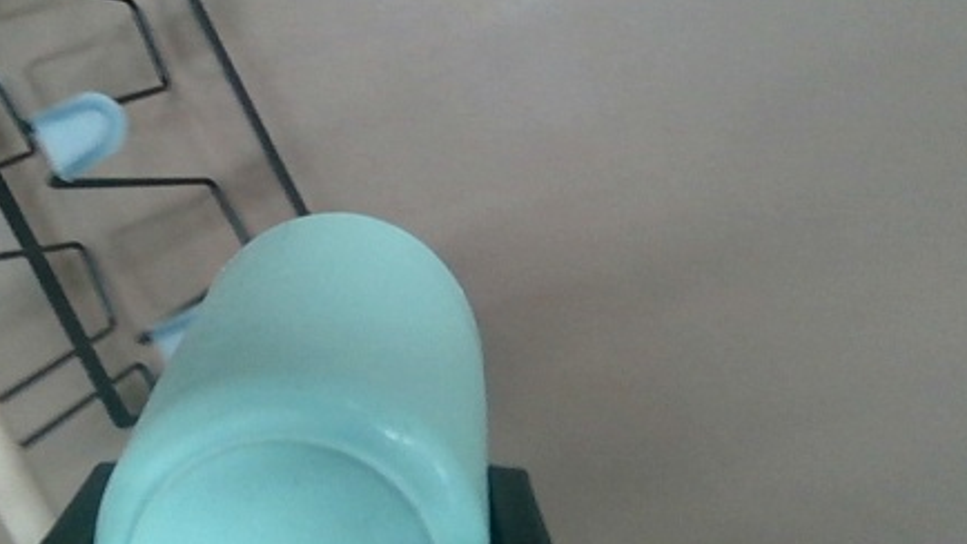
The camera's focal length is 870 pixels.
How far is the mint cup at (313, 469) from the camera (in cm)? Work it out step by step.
Real size ~ 5.2 cm
Opposite edges: (116, 469), (484, 469)
Size in the image = 484 - 116 = 368 px
Distance from the camera = focal length * real size / size in the image = 870 * 5.2 / 368 = 12.3 cm
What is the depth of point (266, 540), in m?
0.116
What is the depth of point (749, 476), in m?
0.383
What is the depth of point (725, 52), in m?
0.358
